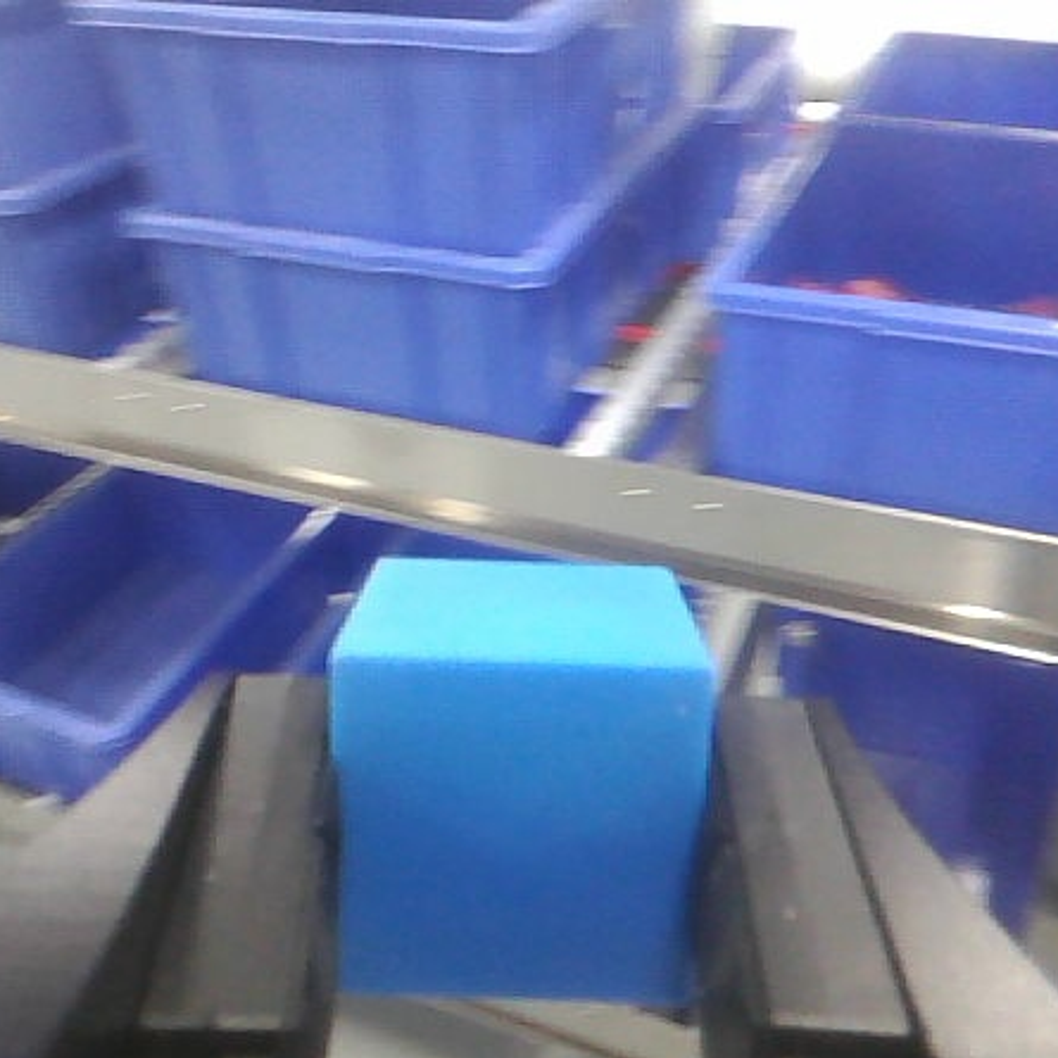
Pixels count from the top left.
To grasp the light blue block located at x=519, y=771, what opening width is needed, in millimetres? About 33 mm.
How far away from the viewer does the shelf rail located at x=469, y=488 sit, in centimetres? About 97.0 cm.
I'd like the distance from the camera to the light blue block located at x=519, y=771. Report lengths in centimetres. About 10.3 cm.
